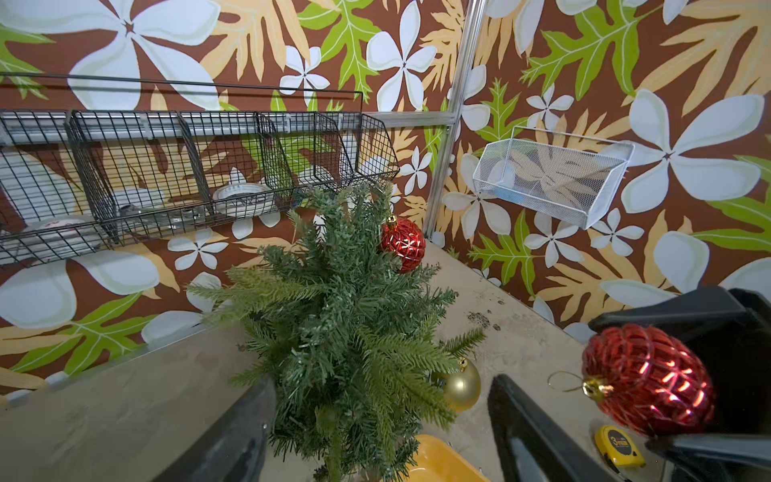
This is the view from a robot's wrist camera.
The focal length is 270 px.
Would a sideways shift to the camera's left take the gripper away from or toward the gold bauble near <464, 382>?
Away from
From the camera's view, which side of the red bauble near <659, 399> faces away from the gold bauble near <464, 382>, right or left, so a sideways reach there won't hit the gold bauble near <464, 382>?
Right
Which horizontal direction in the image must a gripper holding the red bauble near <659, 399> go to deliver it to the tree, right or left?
Left
